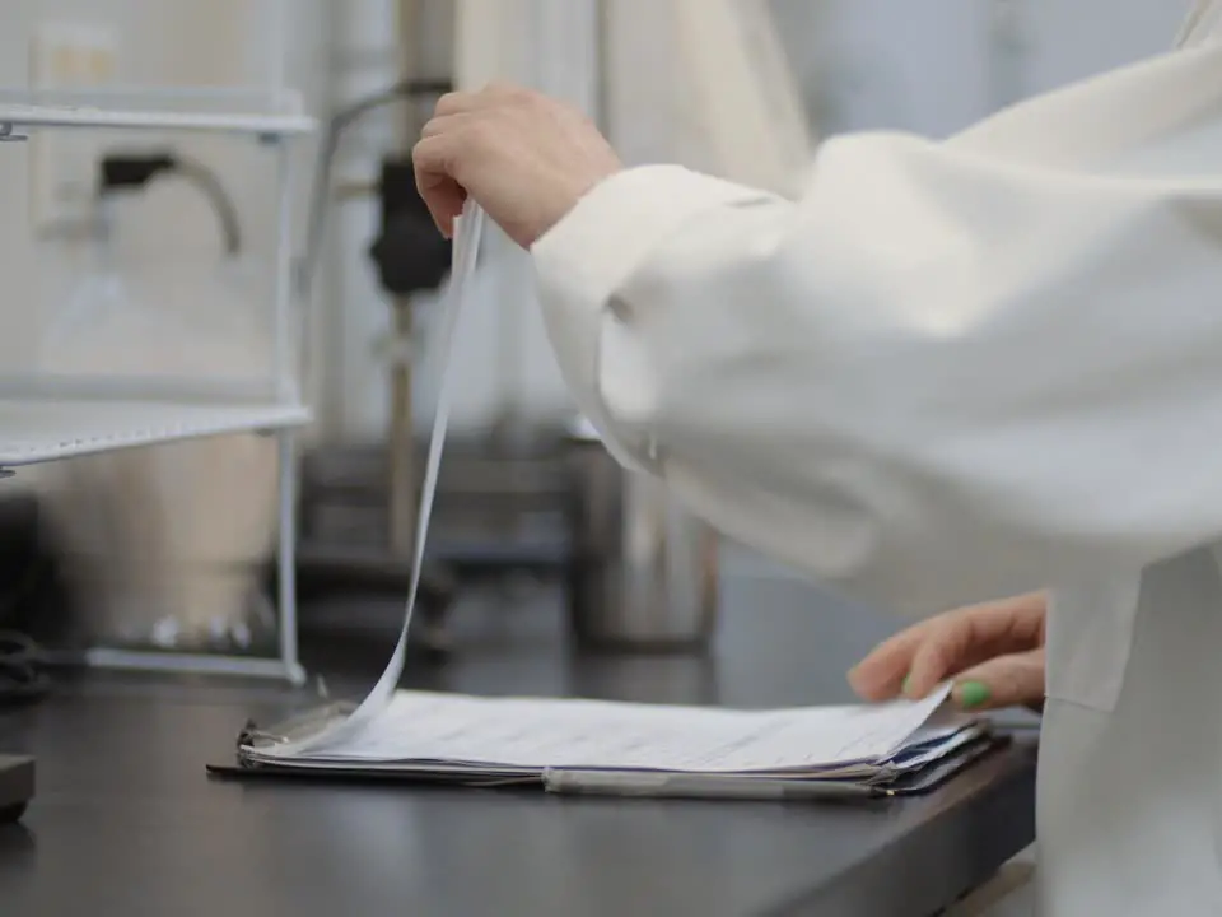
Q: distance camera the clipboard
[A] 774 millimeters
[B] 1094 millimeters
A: B
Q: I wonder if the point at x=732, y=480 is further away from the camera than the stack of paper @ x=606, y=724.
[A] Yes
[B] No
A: B
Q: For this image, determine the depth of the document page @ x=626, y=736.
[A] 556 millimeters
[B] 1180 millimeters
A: B
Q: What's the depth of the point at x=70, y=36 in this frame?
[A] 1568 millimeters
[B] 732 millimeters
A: A
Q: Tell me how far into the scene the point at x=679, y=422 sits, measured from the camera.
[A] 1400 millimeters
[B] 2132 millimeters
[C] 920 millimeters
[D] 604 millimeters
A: C
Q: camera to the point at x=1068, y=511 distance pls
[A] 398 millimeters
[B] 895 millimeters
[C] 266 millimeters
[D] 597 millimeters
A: B
